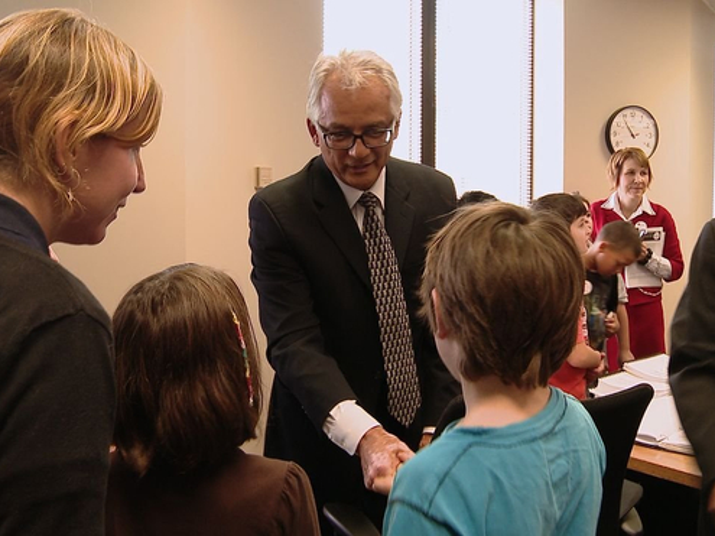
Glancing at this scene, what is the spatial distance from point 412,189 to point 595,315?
1.09 metres

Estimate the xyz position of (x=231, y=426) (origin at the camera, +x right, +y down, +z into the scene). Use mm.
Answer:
(-190, 240, 1086)

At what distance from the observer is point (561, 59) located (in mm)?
5077

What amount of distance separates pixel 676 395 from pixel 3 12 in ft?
8.90

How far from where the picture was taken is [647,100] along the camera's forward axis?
557 centimetres

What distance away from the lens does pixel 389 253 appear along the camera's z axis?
1.80 meters

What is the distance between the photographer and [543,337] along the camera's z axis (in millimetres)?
1036

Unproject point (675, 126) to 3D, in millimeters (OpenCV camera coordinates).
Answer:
(2525, -1125, 5745)

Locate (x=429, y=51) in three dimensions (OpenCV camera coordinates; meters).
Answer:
(0.48, -1.43, 4.75)

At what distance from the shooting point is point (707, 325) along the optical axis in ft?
4.85

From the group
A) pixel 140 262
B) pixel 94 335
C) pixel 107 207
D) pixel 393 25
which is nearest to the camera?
pixel 94 335

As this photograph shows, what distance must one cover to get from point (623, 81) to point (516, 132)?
88 centimetres

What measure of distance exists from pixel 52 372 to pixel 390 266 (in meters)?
1.16

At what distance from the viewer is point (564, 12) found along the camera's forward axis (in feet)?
16.5

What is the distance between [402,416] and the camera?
1782mm

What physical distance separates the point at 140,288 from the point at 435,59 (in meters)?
4.01

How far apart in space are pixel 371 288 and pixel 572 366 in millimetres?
832

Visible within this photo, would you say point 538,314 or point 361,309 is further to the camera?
point 361,309

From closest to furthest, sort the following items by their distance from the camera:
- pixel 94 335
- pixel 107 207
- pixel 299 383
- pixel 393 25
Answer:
1. pixel 94 335
2. pixel 107 207
3. pixel 299 383
4. pixel 393 25

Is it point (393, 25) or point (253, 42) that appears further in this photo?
point (393, 25)

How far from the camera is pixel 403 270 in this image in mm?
1830

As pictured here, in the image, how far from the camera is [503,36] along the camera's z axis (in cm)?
531
